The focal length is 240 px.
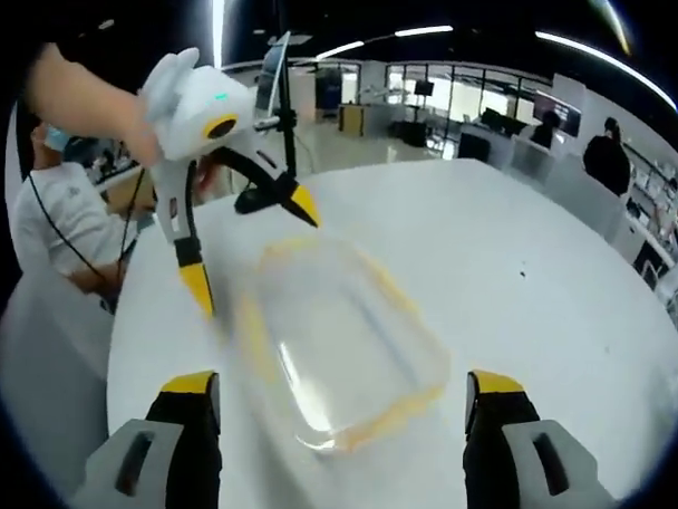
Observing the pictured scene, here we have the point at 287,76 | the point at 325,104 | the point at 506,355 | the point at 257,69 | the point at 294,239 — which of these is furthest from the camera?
the point at 325,104

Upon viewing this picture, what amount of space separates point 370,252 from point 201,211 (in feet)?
1.253

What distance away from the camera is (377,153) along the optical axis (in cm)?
344.9

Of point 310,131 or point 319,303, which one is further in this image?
point 310,131

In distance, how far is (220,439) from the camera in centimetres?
13.7

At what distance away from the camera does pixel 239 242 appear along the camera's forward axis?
35.6 cm

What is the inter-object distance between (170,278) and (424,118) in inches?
196.94

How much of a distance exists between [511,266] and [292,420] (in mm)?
370

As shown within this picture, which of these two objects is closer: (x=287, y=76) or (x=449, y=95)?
(x=287, y=76)

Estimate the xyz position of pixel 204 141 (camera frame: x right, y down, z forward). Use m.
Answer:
(-0.093, -0.080, 0.132)

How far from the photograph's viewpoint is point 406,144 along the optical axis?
4.107m

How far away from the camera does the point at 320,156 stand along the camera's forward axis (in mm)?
3251

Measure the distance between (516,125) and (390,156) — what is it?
2700 millimetres

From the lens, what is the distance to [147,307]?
0.244m

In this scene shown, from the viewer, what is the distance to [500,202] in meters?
0.502

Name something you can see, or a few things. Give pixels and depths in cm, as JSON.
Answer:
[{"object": "container", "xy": [342, 347], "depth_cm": 21.8}]

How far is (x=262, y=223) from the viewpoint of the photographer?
0.398 m

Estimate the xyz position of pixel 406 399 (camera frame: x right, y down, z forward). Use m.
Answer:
(0.059, 0.125, 0.173)
